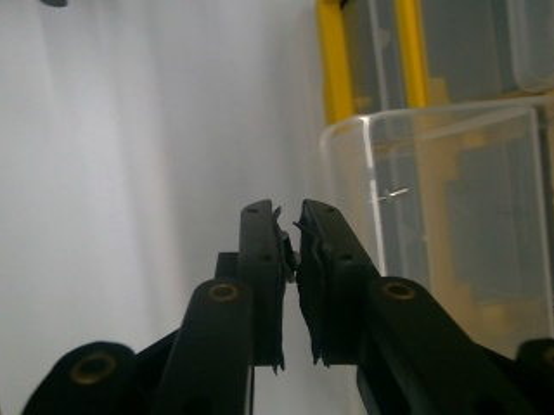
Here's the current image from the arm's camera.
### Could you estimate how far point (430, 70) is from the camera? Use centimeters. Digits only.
21.4

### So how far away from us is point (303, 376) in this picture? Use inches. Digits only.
13.2

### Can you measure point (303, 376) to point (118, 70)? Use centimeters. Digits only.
30.2

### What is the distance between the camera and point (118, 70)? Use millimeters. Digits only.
291

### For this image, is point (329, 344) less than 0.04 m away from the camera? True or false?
false

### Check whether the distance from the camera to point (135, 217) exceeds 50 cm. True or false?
false

